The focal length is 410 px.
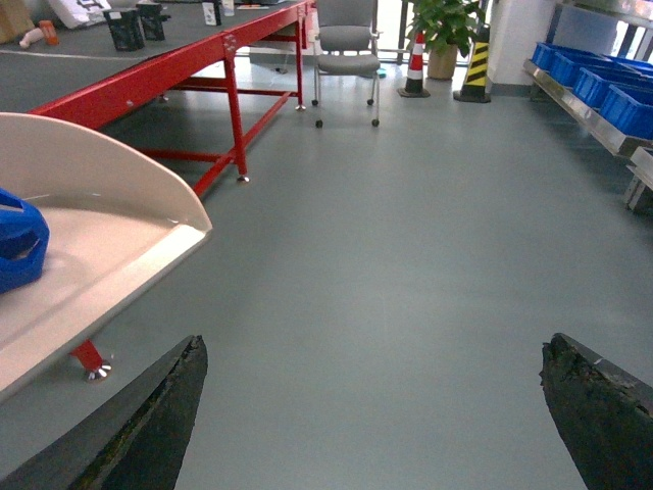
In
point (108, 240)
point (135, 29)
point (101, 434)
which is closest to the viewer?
point (101, 434)

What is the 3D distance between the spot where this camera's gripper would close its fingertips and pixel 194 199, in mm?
227

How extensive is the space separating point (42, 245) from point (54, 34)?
6.089ft

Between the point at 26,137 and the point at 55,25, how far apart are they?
216.2 cm

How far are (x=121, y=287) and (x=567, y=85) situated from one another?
3.449 meters

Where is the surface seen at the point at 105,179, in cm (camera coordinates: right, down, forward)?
(-16.1, -5.3, 28.8)

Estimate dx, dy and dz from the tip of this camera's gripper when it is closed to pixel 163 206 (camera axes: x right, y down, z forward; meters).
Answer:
(-0.128, -0.056, 0.185)

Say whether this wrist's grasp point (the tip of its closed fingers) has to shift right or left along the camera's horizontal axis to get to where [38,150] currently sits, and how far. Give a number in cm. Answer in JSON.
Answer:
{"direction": "left", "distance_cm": 21.1}

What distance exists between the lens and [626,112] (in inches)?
85.46

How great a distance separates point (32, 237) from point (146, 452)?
23.0 cm

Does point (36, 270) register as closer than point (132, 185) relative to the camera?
Yes

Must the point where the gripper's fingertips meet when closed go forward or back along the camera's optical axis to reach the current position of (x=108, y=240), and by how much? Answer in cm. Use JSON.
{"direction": "forward", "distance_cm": 17.3}

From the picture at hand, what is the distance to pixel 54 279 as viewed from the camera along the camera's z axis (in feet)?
0.819

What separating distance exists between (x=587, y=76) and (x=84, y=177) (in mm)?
3170

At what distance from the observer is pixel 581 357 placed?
0.286 feet

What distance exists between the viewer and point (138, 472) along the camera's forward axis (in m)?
0.072

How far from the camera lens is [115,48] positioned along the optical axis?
5.016 ft

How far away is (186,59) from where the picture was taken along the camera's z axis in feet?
5.280

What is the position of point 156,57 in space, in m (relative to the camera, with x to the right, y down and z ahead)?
(-0.639, -0.709, 1.471)

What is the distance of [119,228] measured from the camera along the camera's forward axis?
0.924ft

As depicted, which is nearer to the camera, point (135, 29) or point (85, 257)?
point (85, 257)

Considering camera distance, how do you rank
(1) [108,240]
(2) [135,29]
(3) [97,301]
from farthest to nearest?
(2) [135,29]
(1) [108,240]
(3) [97,301]

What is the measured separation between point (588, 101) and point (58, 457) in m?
3.134

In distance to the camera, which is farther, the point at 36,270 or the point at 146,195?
the point at 146,195

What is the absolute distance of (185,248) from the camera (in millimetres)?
273

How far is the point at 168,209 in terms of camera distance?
0.939ft

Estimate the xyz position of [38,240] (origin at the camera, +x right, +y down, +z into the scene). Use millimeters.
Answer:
(-180, -8, 248)
